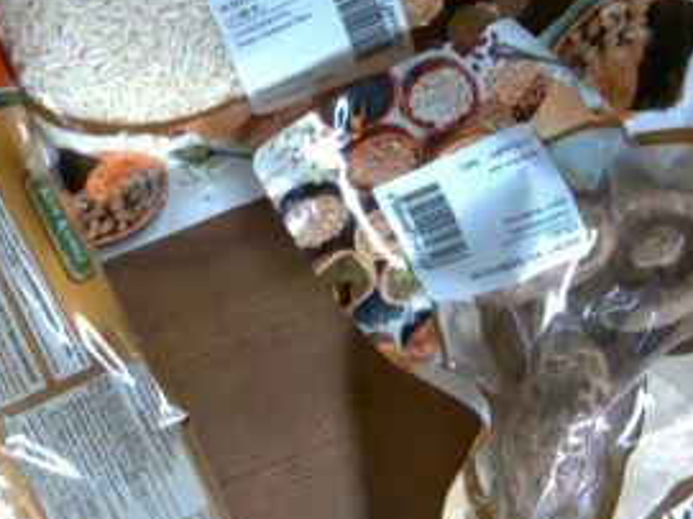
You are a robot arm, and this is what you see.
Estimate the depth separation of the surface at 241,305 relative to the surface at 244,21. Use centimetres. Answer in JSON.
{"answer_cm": 4.0}
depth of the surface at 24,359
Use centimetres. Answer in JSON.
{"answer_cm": 22.1}
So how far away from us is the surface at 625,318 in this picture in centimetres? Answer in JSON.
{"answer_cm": 25.1}
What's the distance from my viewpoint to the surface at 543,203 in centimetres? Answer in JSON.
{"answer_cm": 23.2}
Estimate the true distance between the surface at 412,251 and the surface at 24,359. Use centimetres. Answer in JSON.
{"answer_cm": 11.3}
